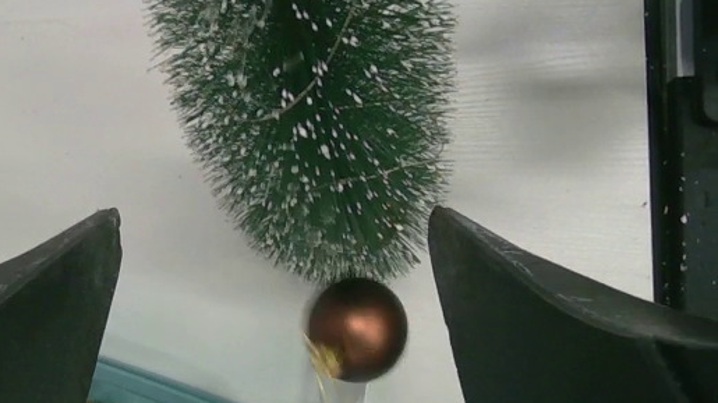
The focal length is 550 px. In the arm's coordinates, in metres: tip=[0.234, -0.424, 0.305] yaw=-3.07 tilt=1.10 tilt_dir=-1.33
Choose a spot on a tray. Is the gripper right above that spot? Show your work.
Tray: at (151, 392)
Where the gripper would land: (398, 245)
Gap right in the picture ≈ -0.170 m
Gap up in the picture ≈ -0.103 m
Picture right, in the arm's axes = (cos(yaw), sin(yaw)) = (cos(-3.07), sin(-3.07)) = (-0.997, -0.072)
Picture up, in the arm's axes = (-sin(yaw), cos(yaw)) = (0.072, -0.997)
Move = gap right · picture right + gap up · picture up = -0.170 · (-0.997, -0.072) + (-0.103) · (0.072, -0.997) = (0.162, 0.115) m
New position = tip + move = (0.234, -0.424) + (0.162, 0.115) = (0.396, -0.309) m
Length of the move = √(0.162² + 0.115²) = 0.199 m
Lined up (within 0.02 m)? 0.199 ≥ 0.02, so no
